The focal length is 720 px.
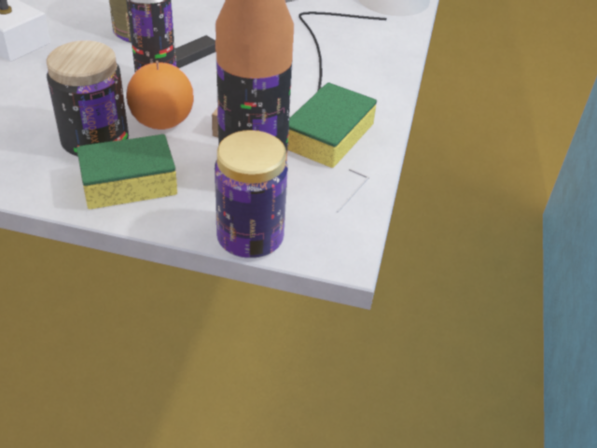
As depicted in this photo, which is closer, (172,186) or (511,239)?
(172,186)

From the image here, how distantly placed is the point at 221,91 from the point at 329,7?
1.534ft

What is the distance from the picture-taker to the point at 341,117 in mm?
846

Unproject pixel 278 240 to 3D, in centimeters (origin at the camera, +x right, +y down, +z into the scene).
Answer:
(-2.0, 1.6, 72.1)

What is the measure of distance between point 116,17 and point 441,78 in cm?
148.5

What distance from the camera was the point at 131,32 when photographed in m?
0.868

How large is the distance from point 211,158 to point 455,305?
3.050ft

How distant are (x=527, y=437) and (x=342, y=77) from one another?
0.816 metres

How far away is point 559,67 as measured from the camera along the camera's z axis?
7.782ft

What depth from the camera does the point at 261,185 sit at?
65.8 cm

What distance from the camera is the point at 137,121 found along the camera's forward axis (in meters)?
0.880

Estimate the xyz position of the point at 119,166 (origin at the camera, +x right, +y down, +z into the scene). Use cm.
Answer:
(-18.7, -6.0, 75.6)

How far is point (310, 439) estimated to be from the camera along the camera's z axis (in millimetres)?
1352

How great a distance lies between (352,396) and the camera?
4.675 ft

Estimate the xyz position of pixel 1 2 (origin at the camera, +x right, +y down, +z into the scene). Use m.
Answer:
(-0.393, -0.293, 0.950)

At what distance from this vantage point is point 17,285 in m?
1.582

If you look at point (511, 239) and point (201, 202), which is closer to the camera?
point (201, 202)

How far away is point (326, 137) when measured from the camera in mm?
815

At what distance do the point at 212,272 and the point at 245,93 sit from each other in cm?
18.4

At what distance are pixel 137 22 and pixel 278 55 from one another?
0.823 ft
